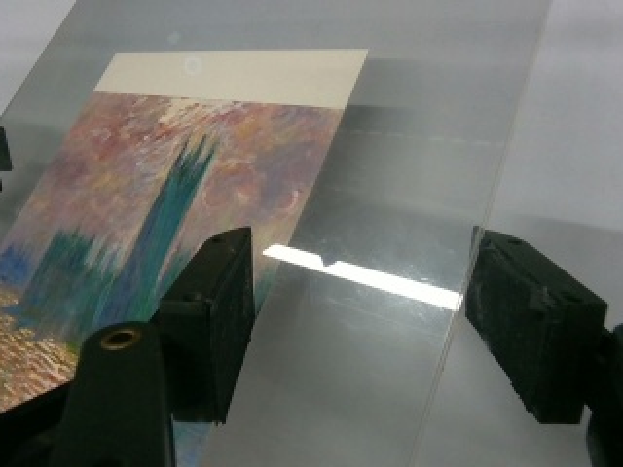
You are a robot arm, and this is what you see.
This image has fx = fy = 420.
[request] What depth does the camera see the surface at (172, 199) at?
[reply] 12.8 cm
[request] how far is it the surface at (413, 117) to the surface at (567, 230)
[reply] 5.7 cm
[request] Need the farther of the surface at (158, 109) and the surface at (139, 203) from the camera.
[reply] the surface at (158, 109)
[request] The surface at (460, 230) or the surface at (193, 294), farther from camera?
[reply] the surface at (460, 230)
